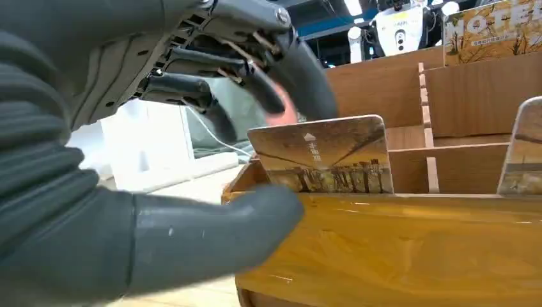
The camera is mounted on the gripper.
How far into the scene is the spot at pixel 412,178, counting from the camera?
Somewhere near 0.134 metres.
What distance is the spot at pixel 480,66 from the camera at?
It's roughly 0.195 metres from the lens.
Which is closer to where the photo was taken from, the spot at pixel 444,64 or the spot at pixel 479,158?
I'd say the spot at pixel 479,158.
